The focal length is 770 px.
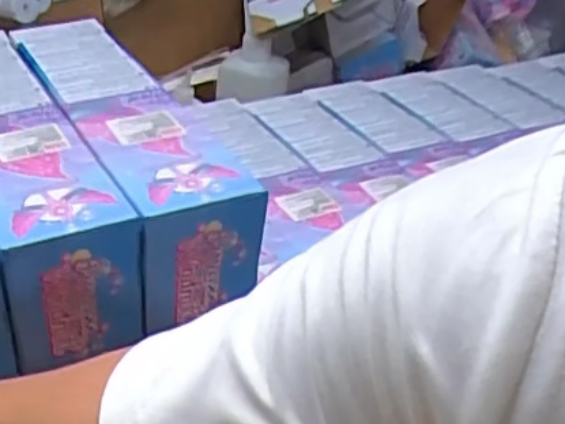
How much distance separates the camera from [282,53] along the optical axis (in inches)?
45.74

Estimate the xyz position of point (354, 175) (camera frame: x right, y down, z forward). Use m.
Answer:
(0.067, -0.035, 0.764)

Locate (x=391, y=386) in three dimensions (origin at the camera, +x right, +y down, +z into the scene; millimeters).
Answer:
(29, 48, 216)

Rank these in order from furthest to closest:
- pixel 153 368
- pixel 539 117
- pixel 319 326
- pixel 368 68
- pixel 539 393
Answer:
1. pixel 368 68
2. pixel 539 117
3. pixel 153 368
4. pixel 319 326
5. pixel 539 393

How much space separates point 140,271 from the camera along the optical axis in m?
0.479

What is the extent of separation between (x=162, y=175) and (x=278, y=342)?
281 millimetres

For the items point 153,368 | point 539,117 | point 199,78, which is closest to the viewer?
point 153,368

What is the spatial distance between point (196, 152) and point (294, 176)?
235 millimetres

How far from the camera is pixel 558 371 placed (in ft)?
0.630

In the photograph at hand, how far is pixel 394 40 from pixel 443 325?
4.080 feet

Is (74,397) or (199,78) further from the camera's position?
(199,78)

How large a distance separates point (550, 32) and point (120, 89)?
3.677 feet

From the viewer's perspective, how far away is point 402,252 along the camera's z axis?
22.3 centimetres

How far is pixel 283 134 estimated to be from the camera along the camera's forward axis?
843 millimetres

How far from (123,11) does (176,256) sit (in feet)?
2.294

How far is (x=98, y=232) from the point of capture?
0.444 metres

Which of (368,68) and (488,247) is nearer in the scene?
(488,247)

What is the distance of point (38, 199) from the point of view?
0.462 metres

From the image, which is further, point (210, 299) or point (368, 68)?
point (368, 68)

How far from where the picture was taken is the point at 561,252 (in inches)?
7.90

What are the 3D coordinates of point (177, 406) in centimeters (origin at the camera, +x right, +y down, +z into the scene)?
(-3.4, 6.4, 24.5)

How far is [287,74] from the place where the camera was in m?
1.201

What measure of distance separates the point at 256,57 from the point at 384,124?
302mm
